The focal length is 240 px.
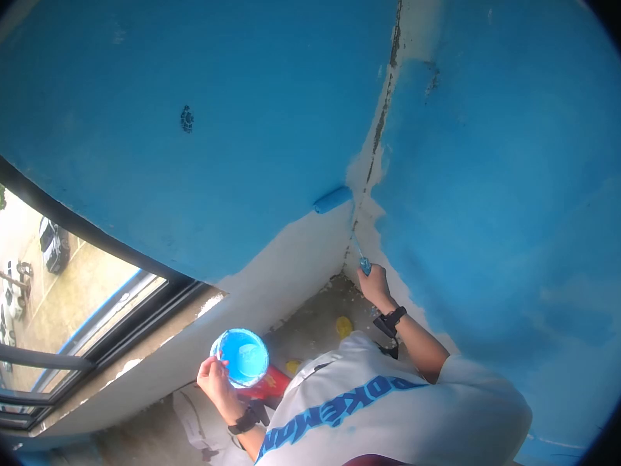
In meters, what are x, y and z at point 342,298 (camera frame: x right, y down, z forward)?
(0.248, 0.493, 1.753)

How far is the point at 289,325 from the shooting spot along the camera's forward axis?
170.4 cm

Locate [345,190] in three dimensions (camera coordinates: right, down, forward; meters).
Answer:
(0.084, -0.102, 0.565)

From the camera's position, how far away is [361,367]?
1.279 feet

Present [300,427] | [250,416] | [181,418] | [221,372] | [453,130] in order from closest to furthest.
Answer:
[300,427], [453,130], [250,416], [221,372], [181,418]

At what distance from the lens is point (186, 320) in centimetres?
58.2

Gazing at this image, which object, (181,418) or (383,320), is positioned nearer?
(383,320)

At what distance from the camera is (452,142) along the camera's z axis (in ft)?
1.068

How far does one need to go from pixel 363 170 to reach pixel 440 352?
0.511 meters

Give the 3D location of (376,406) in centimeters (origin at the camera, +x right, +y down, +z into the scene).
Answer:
(8.7, 22.1, 23.6)

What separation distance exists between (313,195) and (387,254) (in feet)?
1.628

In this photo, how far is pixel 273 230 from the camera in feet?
1.641

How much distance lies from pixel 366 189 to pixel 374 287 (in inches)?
11.38

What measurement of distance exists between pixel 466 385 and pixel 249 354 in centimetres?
68.3

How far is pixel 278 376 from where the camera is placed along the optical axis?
153.6cm

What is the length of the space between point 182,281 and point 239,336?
0.824 ft

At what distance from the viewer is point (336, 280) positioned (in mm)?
1861

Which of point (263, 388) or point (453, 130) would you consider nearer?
point (453, 130)

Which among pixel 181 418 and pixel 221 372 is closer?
pixel 221 372

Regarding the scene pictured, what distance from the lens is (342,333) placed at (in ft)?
5.193

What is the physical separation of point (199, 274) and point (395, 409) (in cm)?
40.4

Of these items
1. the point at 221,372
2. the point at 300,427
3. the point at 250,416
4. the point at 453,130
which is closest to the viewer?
the point at 300,427

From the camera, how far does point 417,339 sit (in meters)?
0.473
